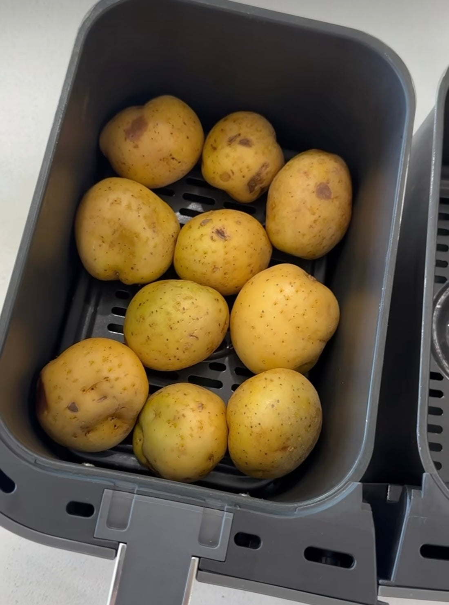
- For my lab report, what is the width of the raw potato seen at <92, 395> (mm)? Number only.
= 65
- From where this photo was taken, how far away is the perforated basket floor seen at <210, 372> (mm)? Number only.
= 525
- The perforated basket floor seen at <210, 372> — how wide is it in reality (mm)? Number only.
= 164
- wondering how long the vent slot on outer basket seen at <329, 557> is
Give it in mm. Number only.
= 26
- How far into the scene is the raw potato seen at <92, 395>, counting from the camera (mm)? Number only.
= 459
